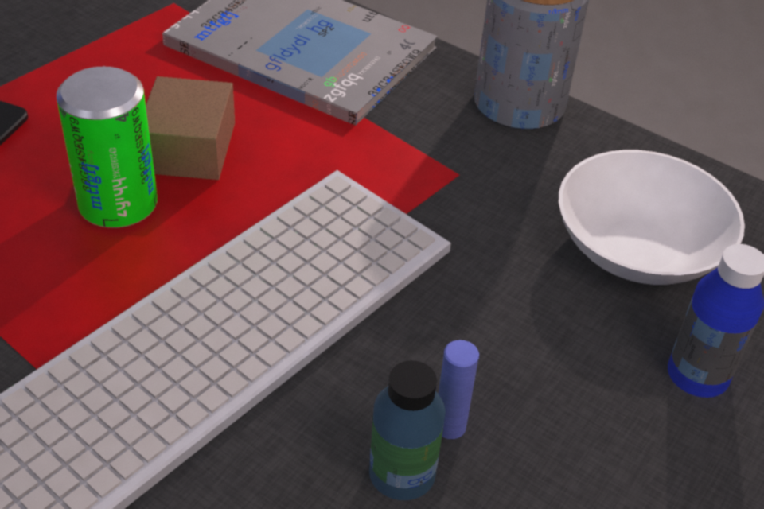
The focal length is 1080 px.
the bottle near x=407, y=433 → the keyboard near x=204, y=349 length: 7.4 in.
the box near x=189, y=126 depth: 36.5 in.
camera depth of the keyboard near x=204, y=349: 31.2 in.
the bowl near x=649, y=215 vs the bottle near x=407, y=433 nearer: The bottle.
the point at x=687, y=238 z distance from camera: 36.2 in.
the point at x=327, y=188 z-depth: 36.6 in.
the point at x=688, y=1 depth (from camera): 108.7 in.
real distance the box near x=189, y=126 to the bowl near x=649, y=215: 16.0 in.
